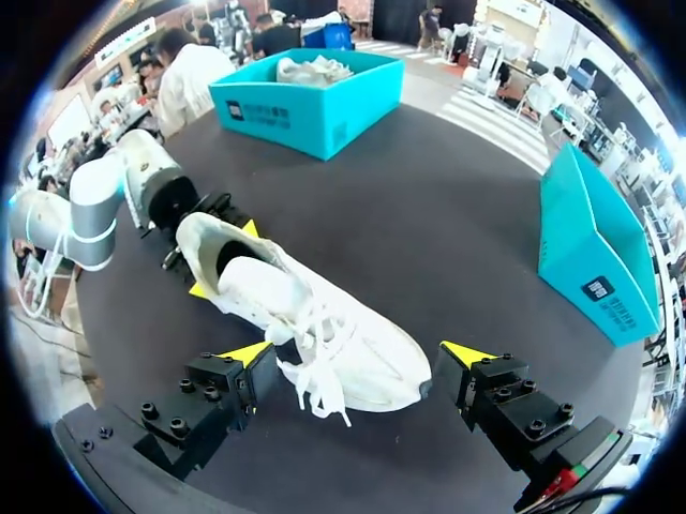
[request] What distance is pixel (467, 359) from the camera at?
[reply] 8.2 cm
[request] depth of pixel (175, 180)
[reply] 17.6 cm
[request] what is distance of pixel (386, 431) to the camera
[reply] 20.0 cm
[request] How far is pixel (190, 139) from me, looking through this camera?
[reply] 43.4 cm
